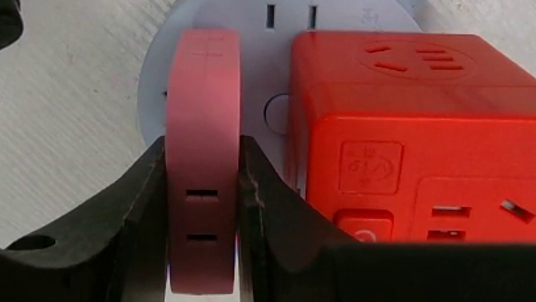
Q1. If the column index for the flat pink plastic plug were accidentally copied from the red cube adapter, would it be too large or too small, with columns numbered left to right?
A1. Too large

Q2. Would moving the red cube adapter rightward in the camera view bring it horizontally closer to the flat pink plastic plug?
A2. No

